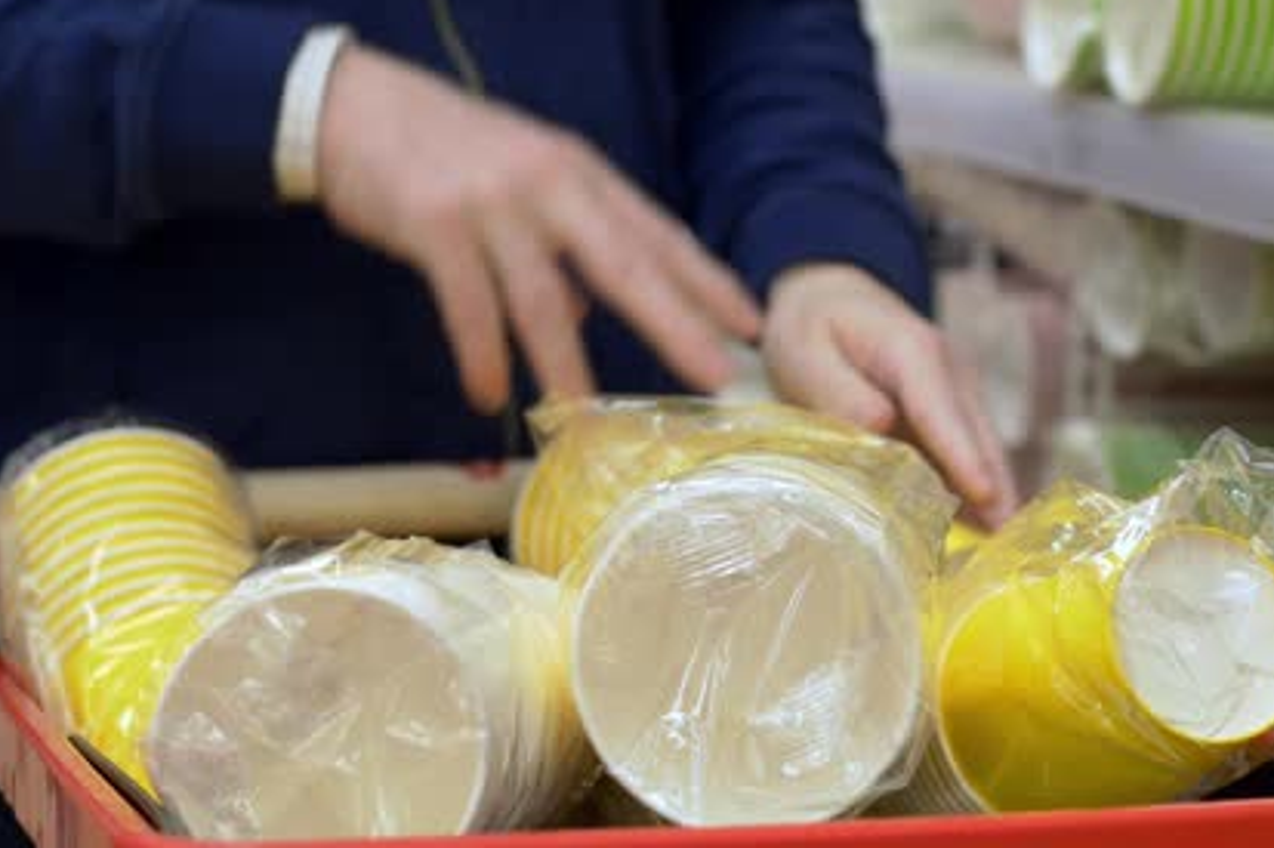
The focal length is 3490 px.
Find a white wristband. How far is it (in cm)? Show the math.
Location: (303, 115)
Endpoints: (288, 201), (322, 29)
Size in pixels = sqrt((322 - 288)^2 + (201 - 29)^2) = 175 px
Real size ≈ 6.2 cm
Distance = focal length * real size / size in pixels = 3490 * 6.2 / 175 = 123.6 cm
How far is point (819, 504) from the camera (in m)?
0.912
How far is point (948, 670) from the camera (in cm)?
91.4
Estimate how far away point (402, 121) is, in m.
1.195
